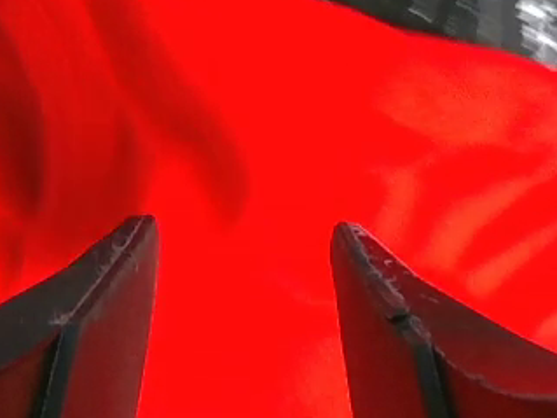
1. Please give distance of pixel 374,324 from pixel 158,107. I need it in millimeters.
77mm
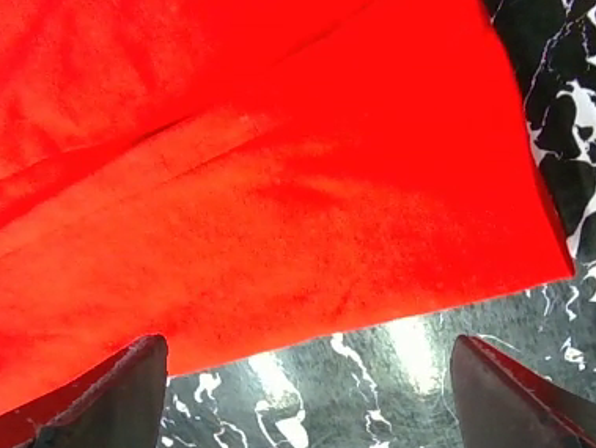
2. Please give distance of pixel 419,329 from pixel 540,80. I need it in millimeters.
103mm
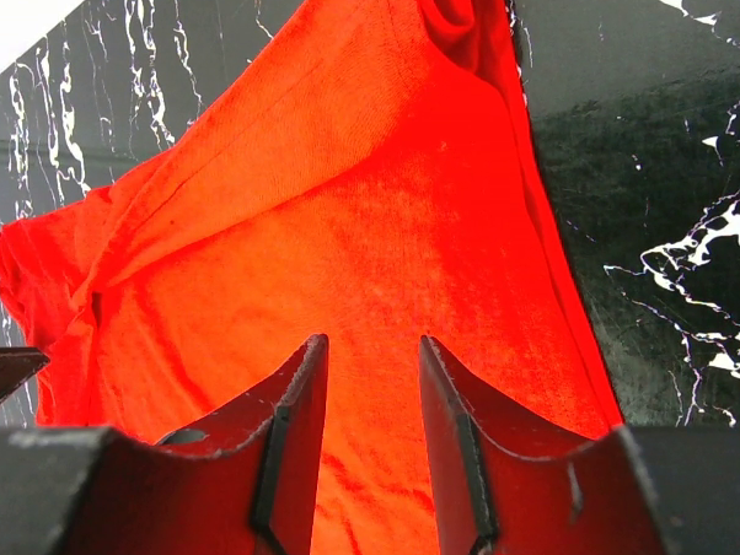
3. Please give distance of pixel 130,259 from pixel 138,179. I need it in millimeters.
60mm
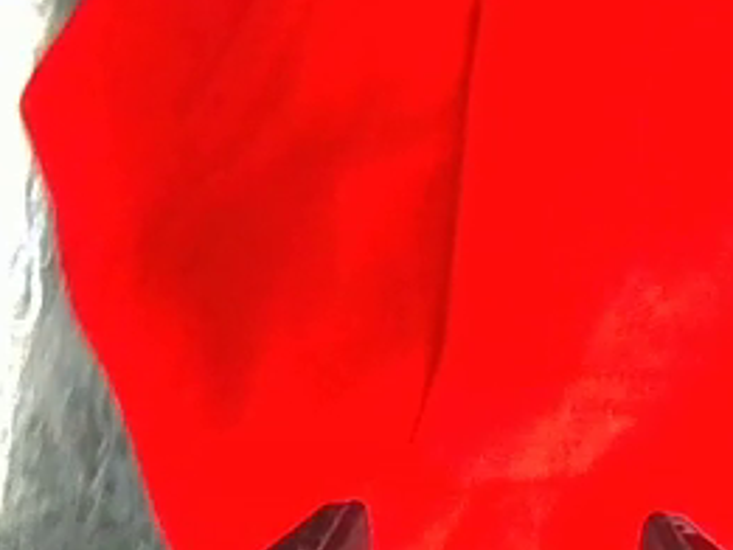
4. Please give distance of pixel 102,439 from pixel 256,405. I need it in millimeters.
24mm
